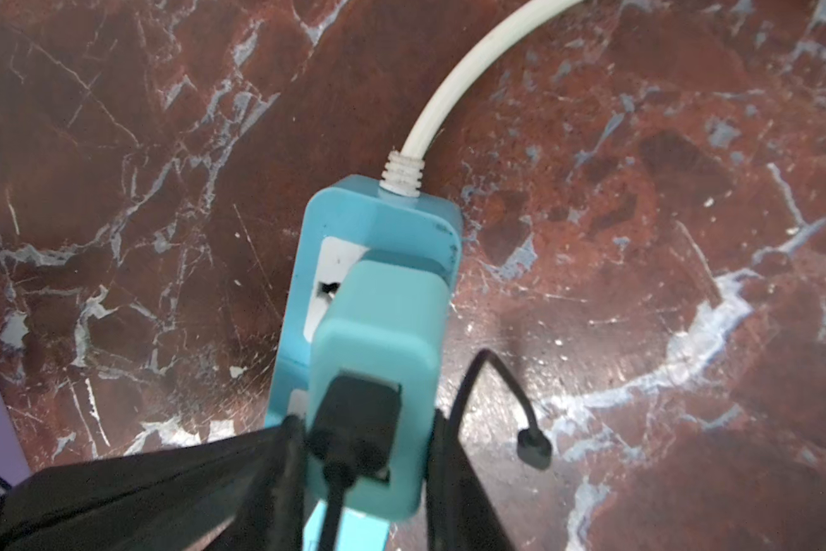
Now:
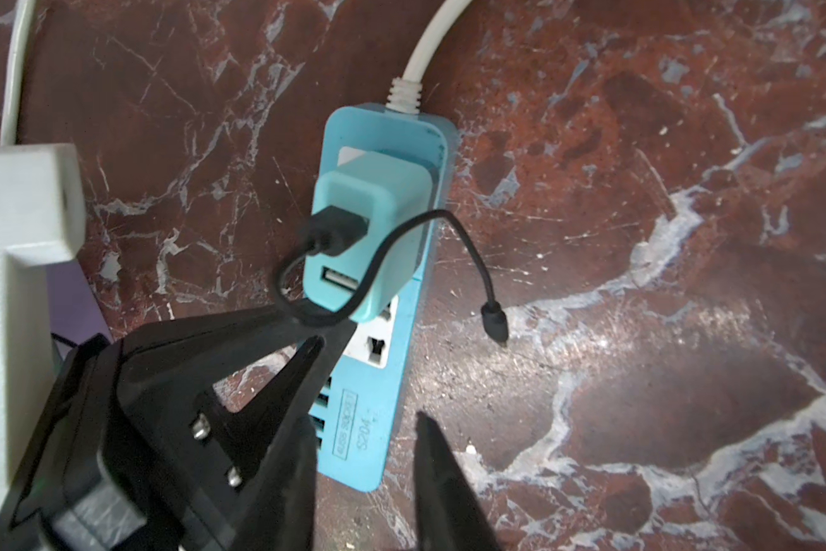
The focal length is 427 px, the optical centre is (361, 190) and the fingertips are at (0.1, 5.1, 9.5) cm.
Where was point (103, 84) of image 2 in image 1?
[21, 101]
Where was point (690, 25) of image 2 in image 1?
[742, 82]
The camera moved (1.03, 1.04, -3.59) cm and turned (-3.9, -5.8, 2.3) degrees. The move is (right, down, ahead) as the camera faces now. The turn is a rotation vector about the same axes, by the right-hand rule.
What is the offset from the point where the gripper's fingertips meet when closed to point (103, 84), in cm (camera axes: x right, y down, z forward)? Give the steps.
Same point in image 1: (21, 101)
Lens distortion: small
Corrected for the turn = (21, 101) rotated by (3.9, 5.8, -2.3) degrees = (79, 90)
Parallax in x = 79 − 103 = -24 px
Pixels from centre = 79 − 361 = -282 px
Depth = (focal length × move right − pixels from centre × move ahead) ÷ parallax = (427 × 1.03 − (-282) × (-3.59)) ÷ (-24) = (439.81 − 1012.38) ÷ (-24) = -572.57 ÷ (-24) = 23.9 cm
Right of the camera ≈ -14.4 cm
Down from the camera ≈ -5.5 cm
Offset = (right, down, depth) − fingertips = (-14.4, -5.5, 23.9) − (0.1, 5.1, 9.5) = (-14.5, -10.6, 14.4) cm
Between the fingers? no
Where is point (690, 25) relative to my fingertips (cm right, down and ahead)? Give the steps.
Same point in image 1: (742, 82)
Lens distortion: small
Corrected for the turn = (742, 82) rotated by (3.9, 5.8, -2.3) degrees = (832, 19)
Parallax in x = 832 − 690 = 142 px
Pixels from centre = 832 − 361 = 471 px
Depth = (focal length × move right − pixels from centre × move ahead) ÷ parallax = (427 × 1.03 − 471 × (-3.59)) ÷ 142 = (439.81 − (-1690.89)) ÷ 142 = 2130.7 ÷ 142 = 15.0 cm
Right of the camera ≈ 11.6 cm
Down from the camera ≈ -5.4 cm
Offset = (right, down, depth) − fingertips = (11.6, -5.4, 15.0) − (0.1, 5.1, 9.5) = (11.5, -10.5, 5.5) cm
Between the fingers? no
